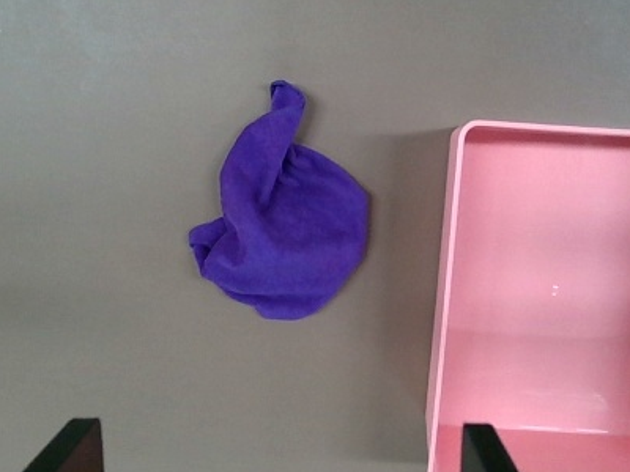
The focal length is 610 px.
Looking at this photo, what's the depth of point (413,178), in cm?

57.2 cm

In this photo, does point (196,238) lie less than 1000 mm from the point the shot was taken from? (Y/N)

Y

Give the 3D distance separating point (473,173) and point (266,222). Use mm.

197 mm

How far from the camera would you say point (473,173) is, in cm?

56.4 cm

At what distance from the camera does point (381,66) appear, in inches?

21.6 in

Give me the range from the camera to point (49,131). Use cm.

58.2 cm

